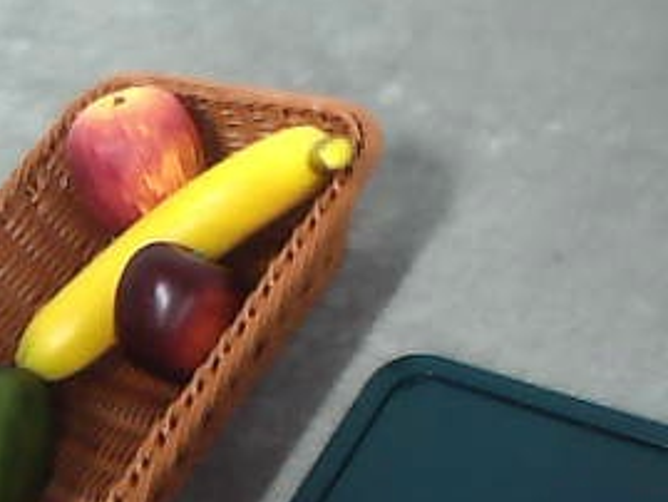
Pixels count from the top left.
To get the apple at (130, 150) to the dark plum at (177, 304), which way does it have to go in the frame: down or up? Down
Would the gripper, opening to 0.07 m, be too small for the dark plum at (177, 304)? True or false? False
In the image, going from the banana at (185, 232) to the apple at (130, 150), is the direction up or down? Up
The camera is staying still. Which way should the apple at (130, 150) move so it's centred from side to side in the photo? Right
